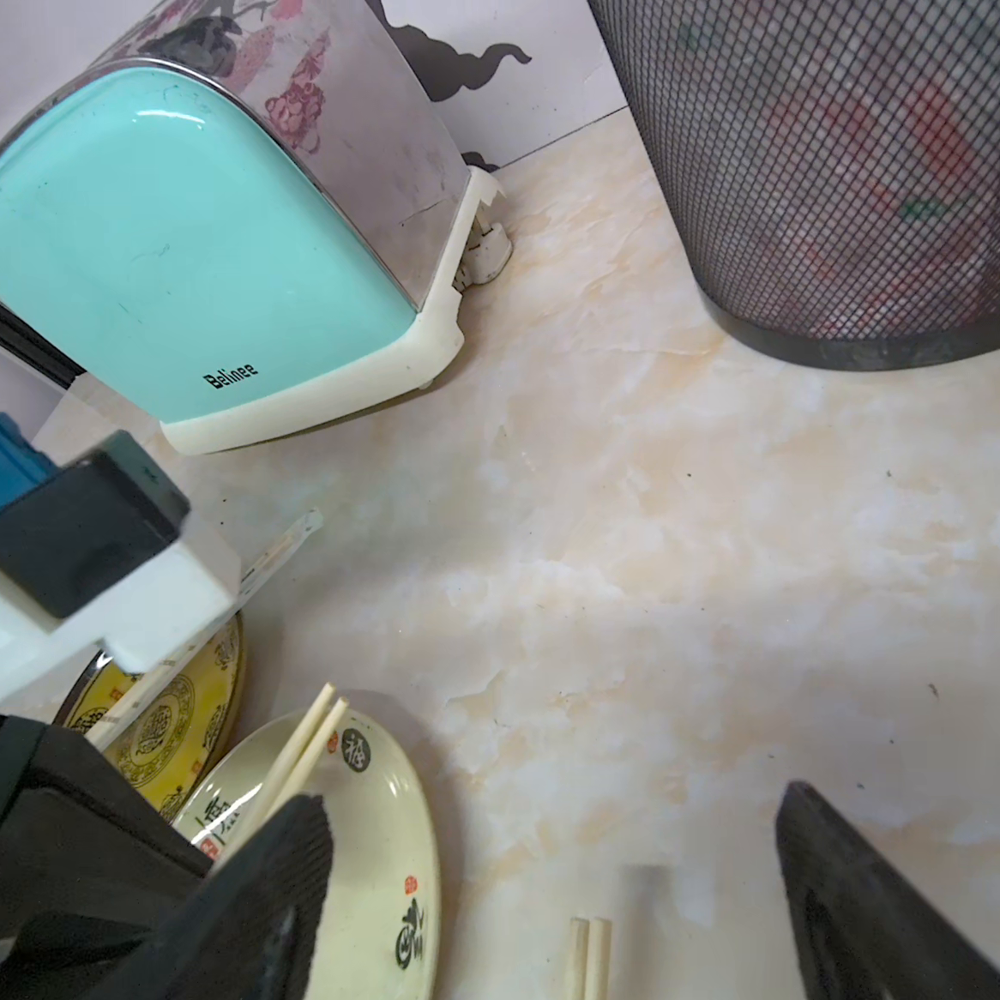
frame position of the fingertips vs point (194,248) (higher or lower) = Lower.
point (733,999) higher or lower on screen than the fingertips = Lower.
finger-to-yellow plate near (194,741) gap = 27.7 centimetres.
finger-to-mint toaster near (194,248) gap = 31.2 centimetres.
